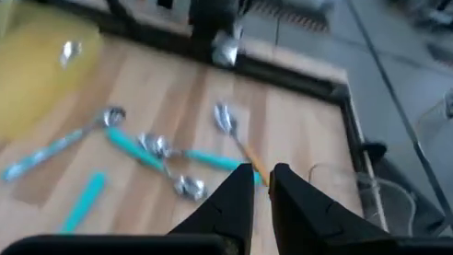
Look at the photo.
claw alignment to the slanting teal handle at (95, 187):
Left 21 cm and down 17 cm
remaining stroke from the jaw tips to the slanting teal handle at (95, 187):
27 cm
